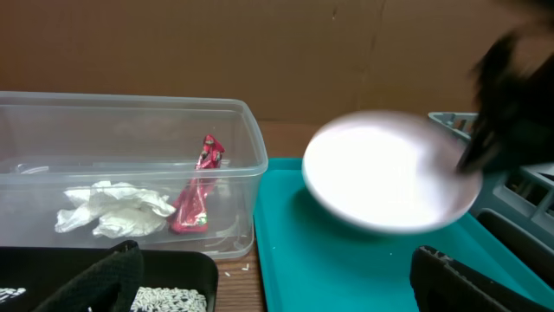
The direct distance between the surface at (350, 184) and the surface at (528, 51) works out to 646mm.
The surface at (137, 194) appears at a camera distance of 269mm.
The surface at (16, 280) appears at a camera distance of 238mm.
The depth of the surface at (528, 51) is 647mm.
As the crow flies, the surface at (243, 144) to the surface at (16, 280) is 253mm.
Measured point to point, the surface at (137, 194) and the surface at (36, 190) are 75mm apart.
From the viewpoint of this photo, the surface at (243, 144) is 371mm away.
